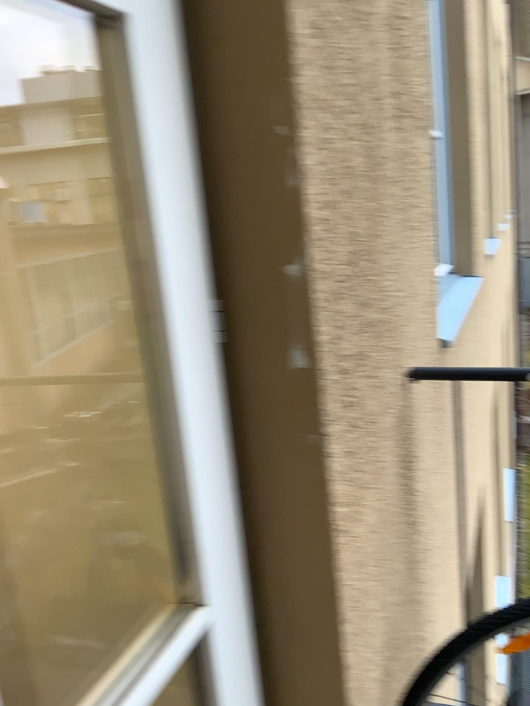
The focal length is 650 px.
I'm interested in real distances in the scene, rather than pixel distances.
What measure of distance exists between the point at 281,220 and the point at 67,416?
0.60 meters

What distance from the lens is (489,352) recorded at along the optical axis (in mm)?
4000

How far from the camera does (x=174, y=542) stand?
0.90m

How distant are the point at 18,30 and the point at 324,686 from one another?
3.96 feet

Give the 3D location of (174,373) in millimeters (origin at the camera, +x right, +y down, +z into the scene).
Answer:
(-120, 28, 860)

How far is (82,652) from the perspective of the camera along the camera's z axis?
133 centimetres

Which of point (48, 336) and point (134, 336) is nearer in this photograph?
point (134, 336)

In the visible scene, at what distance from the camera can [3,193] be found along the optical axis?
46.5 inches

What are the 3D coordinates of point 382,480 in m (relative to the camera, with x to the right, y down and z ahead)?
(0.25, 0.28, 1.42)

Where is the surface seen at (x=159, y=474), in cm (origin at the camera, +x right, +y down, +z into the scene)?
(-15, 17, 89)

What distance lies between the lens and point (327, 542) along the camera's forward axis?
39.6 inches

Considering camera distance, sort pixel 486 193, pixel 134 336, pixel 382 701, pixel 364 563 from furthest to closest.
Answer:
pixel 486 193 → pixel 382 701 → pixel 364 563 → pixel 134 336

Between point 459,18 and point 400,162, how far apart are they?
2621 mm

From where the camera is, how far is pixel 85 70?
1065 mm

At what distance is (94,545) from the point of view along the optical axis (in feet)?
4.24

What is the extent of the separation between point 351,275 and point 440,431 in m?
1.16

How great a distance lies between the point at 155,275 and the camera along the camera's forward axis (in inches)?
32.5

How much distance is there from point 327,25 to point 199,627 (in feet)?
3.19

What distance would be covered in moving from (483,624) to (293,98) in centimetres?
99

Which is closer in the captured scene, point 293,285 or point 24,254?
point 293,285

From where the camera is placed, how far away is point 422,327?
2043 millimetres

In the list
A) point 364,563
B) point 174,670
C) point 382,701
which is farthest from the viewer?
point 382,701

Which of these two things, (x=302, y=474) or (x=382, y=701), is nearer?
(x=302, y=474)
